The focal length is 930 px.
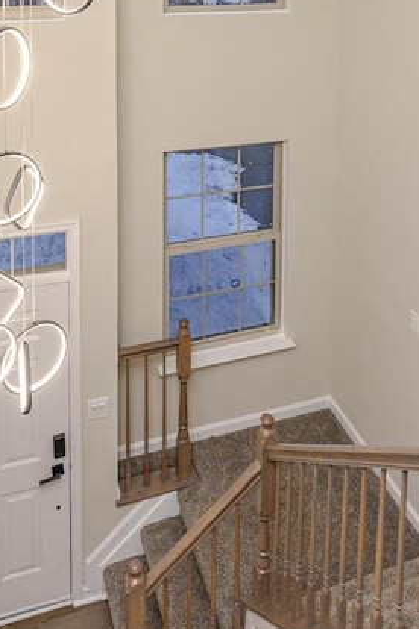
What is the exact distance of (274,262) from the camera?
22.1 ft

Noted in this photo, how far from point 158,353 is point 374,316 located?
1.45 m

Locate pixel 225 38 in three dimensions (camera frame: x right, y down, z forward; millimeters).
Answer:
(100, -1789, 5967)

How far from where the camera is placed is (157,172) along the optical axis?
595 cm

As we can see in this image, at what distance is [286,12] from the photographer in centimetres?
615

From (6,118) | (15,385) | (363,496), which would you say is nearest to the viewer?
(15,385)

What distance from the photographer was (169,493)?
6.20m

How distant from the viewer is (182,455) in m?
6.29

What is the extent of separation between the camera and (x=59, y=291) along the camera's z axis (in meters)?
5.46

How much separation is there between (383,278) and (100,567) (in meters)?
2.62

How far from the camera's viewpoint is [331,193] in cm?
663

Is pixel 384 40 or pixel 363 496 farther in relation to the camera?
pixel 384 40

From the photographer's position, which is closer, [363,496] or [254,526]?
[363,496]

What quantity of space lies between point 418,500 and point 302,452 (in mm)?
2127

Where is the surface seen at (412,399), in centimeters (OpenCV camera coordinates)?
(124, 52, 588)

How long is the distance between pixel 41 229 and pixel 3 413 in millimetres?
1133

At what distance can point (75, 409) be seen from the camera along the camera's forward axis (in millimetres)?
5702

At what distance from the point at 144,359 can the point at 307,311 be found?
134 centimetres

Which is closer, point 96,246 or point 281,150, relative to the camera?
point 96,246

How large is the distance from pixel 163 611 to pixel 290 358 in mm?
2241

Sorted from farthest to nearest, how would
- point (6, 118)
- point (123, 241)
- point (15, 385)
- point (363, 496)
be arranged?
point (123, 241)
point (6, 118)
point (363, 496)
point (15, 385)

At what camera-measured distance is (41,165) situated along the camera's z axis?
16.9 ft

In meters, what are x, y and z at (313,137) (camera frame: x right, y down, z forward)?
(0.71, -1.23, 6.46)
